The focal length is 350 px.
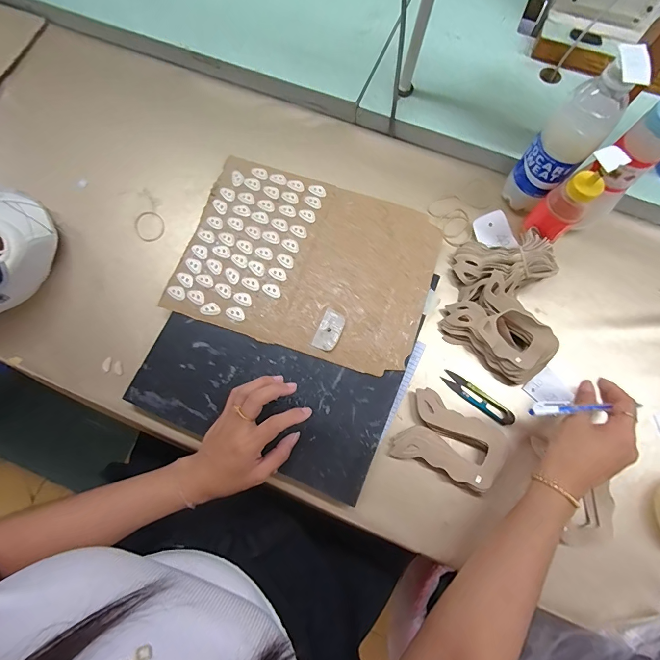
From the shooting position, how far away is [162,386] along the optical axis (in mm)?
434

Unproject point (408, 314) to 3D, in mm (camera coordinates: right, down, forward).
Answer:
(99, -20, 450)

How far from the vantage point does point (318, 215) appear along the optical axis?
0.488 meters

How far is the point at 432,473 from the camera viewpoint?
42.9 centimetres

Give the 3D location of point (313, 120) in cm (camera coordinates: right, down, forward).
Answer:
(-2.6, -33.2, 56.2)

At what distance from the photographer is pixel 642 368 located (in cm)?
44.9

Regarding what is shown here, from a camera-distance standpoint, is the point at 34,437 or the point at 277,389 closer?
the point at 277,389

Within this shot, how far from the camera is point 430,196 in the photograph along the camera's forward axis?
0.524 metres

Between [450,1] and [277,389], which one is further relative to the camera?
[450,1]

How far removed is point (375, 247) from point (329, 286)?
8.2 centimetres

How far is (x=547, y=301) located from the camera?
48.4cm

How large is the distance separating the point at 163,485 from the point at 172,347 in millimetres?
159

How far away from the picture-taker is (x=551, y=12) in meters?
0.552

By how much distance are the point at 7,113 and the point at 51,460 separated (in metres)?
0.999

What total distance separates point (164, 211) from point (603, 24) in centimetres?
68.5

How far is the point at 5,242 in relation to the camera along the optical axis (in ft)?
1.389

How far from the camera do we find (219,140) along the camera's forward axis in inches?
22.01

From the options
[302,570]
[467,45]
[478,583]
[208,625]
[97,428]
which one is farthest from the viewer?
[97,428]

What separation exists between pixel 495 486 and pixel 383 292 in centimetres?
27.1

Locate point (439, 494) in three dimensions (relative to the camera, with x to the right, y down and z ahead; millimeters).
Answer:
(129, 194, 420)

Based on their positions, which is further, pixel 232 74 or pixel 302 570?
pixel 232 74

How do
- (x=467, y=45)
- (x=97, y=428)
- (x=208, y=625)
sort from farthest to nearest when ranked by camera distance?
(x=97, y=428) → (x=467, y=45) → (x=208, y=625)

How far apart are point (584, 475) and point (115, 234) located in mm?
647
